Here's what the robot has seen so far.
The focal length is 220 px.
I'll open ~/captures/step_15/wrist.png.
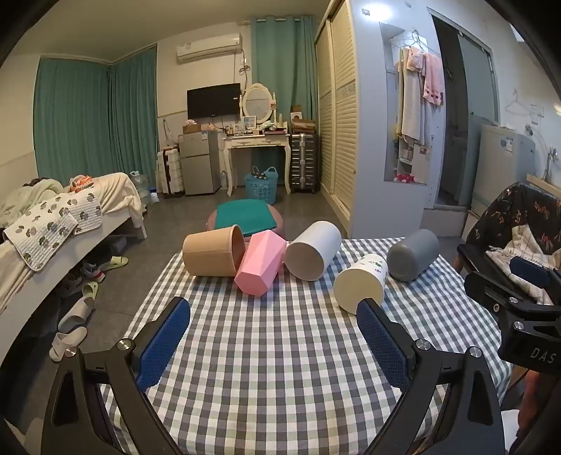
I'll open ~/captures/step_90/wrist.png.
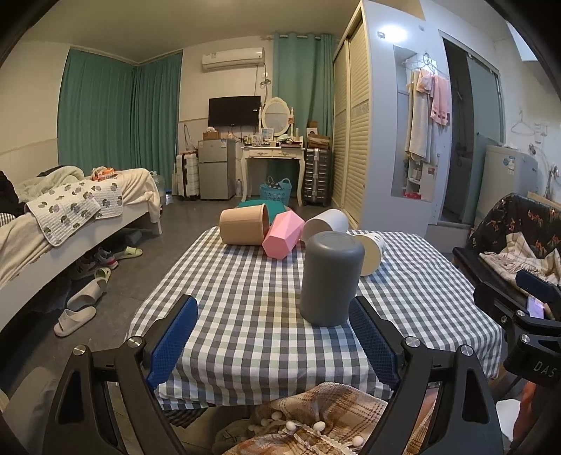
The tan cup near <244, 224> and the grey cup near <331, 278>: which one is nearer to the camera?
The grey cup is nearer the lens.
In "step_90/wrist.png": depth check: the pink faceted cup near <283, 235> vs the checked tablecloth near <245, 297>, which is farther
The pink faceted cup lies farther out.
